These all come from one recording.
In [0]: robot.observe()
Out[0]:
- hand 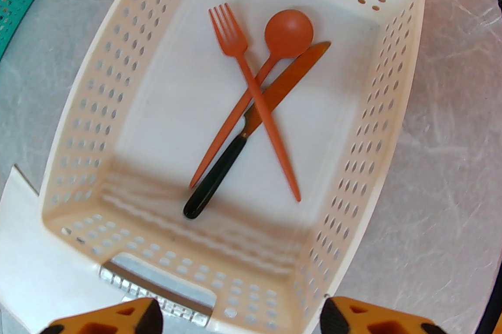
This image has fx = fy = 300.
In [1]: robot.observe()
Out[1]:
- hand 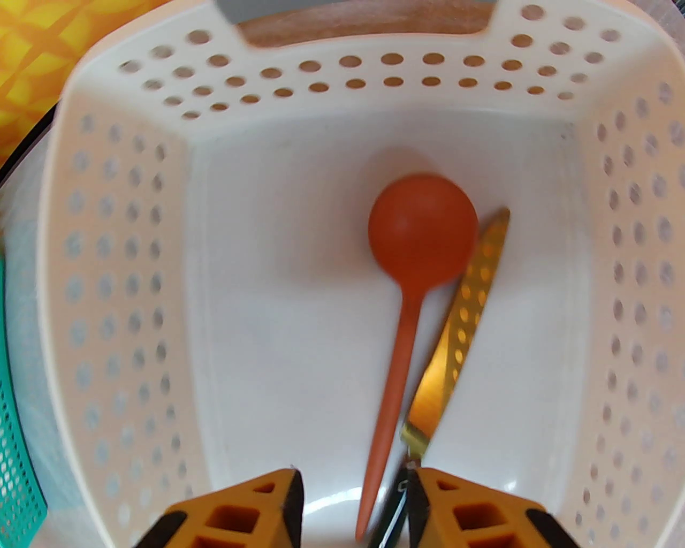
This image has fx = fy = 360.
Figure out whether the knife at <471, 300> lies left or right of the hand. Right.
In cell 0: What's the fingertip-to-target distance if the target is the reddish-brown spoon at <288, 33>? 209 mm.
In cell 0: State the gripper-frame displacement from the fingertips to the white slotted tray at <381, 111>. Right by 98 mm, up by 31 mm, forward by 119 mm.
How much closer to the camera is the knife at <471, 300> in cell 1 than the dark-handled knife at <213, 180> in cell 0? 102 mm.
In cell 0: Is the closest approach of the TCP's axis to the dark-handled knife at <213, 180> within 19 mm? No.
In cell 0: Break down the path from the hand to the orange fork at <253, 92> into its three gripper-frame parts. Right by 12 mm, up by 25 mm, forward by 175 mm.
